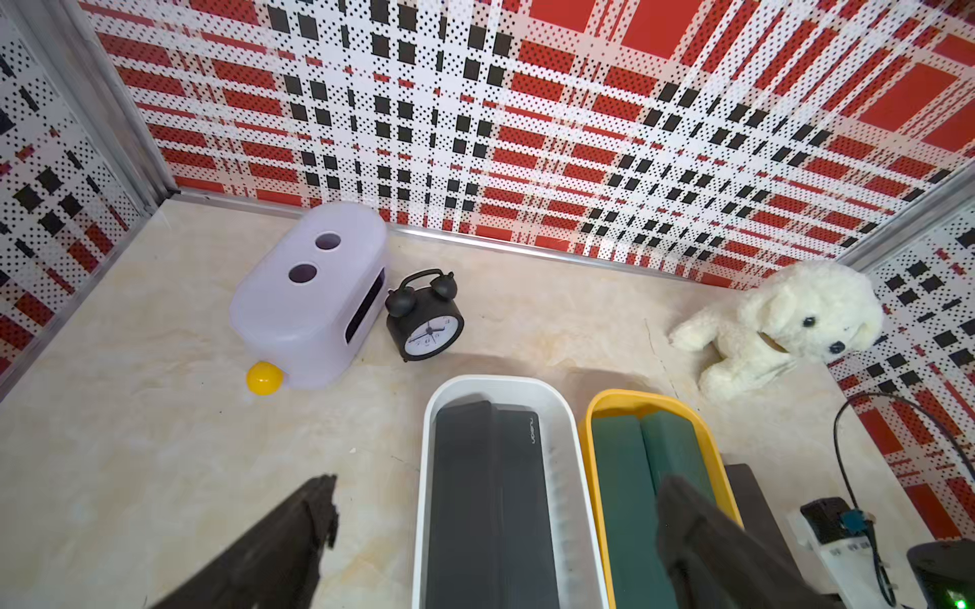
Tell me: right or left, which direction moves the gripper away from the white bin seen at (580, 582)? left
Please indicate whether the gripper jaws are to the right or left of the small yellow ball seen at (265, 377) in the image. right
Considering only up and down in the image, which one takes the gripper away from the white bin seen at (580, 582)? up
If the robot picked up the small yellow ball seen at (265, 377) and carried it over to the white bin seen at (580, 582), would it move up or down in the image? down
